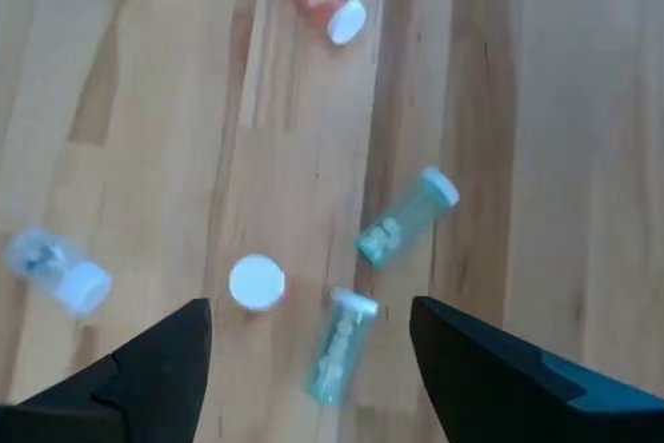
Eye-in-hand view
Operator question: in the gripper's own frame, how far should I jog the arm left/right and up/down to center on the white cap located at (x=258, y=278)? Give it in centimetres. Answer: 2.0 centimetres to the left / 3.8 centimetres down.
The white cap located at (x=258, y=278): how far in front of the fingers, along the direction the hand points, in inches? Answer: 4.0 inches.
